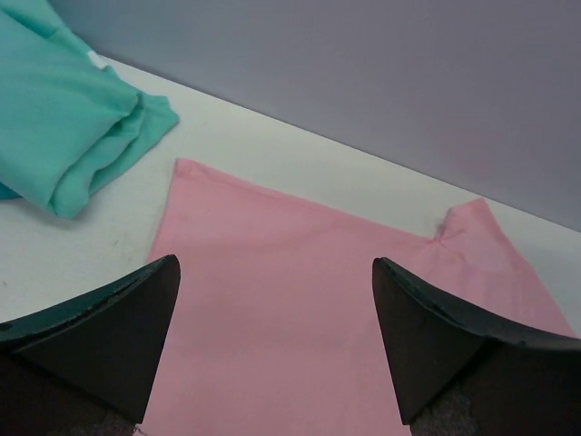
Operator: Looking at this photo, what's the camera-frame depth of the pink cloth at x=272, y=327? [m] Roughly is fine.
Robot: Depth: 0.36 m.
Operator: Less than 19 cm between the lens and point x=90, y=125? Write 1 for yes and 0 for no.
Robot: 0
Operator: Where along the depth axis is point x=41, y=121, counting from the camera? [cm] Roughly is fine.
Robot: 31 cm.
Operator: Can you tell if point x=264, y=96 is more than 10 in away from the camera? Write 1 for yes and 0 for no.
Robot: 1
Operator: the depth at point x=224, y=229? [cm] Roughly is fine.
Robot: About 39 cm from the camera.
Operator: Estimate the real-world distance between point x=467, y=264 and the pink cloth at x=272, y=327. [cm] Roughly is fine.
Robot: About 32 cm.
